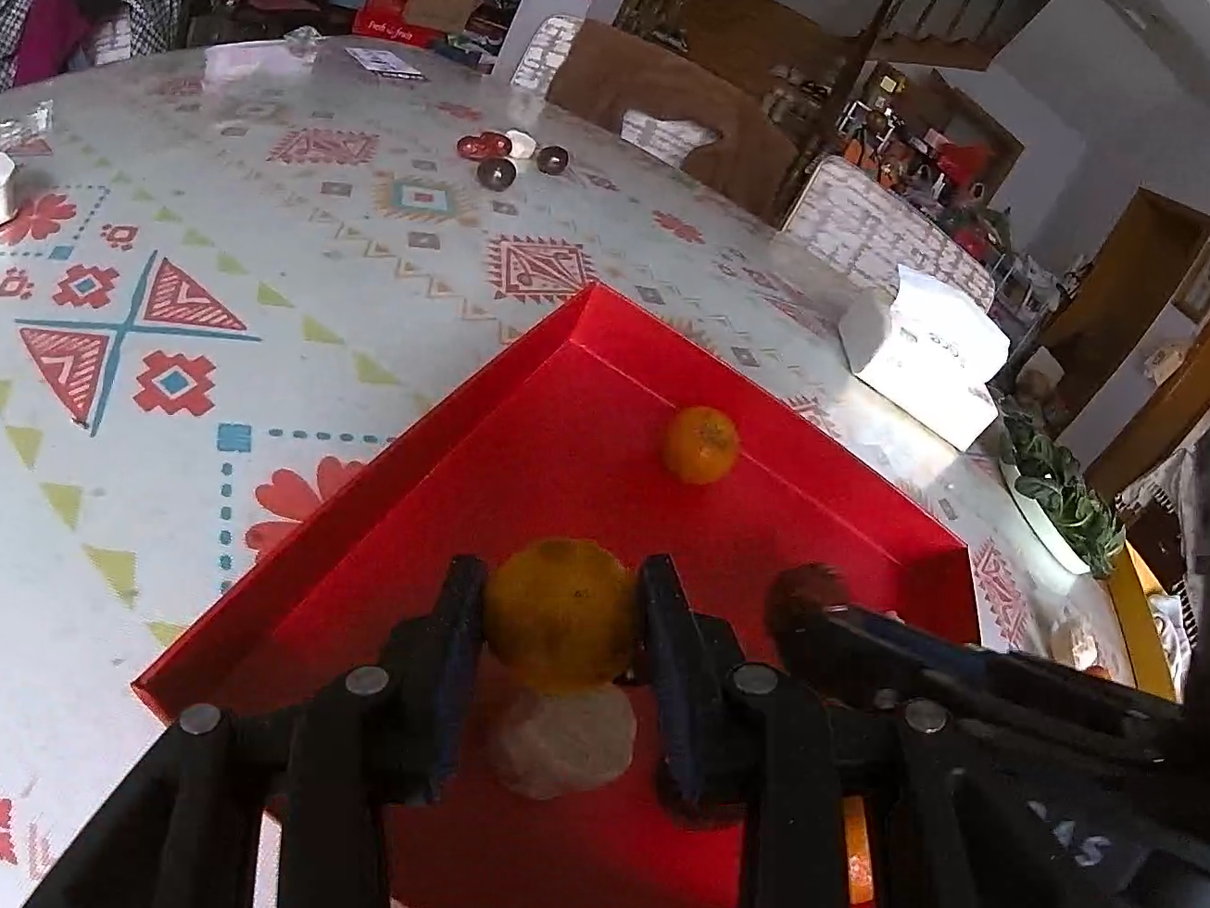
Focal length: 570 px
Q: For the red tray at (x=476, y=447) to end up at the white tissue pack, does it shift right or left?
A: right
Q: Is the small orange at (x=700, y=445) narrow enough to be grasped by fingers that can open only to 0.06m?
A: yes
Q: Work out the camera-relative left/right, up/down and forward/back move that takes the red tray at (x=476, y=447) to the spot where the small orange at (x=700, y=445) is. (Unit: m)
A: right 0.082, up 0.000, forward 0.016
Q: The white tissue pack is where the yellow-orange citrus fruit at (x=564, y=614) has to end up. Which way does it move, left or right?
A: right
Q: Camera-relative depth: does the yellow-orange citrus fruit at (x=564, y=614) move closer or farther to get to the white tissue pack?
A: farther
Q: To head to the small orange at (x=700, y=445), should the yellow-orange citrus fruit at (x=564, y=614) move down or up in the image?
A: up
